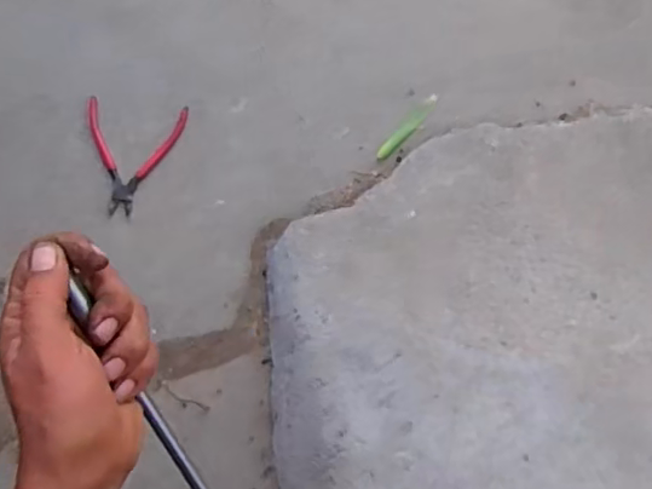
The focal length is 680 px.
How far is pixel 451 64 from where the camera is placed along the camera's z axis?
842mm

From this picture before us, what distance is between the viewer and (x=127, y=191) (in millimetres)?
770

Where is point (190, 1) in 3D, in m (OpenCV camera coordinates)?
(-0.169, -0.303, 0.824)

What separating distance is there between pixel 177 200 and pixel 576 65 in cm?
51.2

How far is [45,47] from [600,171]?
66.1 cm

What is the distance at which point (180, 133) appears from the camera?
790mm

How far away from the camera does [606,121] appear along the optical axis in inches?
31.35

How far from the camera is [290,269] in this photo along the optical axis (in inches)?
28.83

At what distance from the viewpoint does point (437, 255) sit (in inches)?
28.73

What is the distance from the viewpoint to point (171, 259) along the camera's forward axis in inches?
29.47

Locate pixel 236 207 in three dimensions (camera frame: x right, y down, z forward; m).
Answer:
(-0.103, -0.043, 0.779)

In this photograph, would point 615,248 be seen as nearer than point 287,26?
Yes

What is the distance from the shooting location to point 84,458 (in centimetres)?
32.9

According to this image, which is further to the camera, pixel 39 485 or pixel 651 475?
pixel 651 475

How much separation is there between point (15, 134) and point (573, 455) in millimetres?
685

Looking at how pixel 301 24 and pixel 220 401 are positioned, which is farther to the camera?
pixel 301 24

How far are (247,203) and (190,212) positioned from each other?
0.066 m

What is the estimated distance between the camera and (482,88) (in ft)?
2.762

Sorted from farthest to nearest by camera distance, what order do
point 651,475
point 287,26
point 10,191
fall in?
point 287,26, point 10,191, point 651,475

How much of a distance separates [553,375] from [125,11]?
63.4cm

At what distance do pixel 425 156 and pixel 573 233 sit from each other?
0.176m

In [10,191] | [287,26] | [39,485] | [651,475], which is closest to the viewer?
[39,485]

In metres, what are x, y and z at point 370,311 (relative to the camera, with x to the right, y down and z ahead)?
(0.045, 0.067, 0.711)
